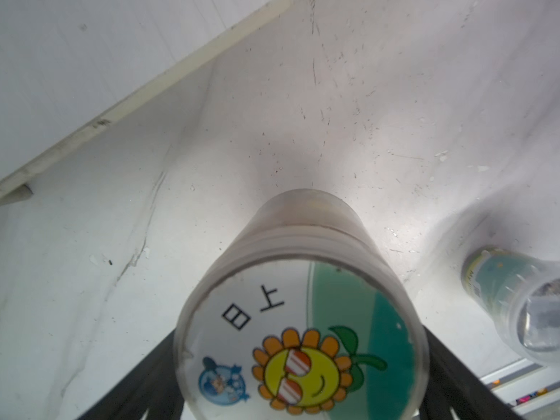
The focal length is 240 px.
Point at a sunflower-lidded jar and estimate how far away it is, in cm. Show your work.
Pixel: (301, 333)
Edge pixels: (185, 304), (411, 304)
Apparent size = 411 - 185 = 226 px
Actual size ≈ 7.0 cm
Depth = focal length × actual size / apparent size = 240 × 7.0 / 226 = 7.4 cm
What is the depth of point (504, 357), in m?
0.241
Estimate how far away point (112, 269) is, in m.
0.239
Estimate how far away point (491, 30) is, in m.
0.193
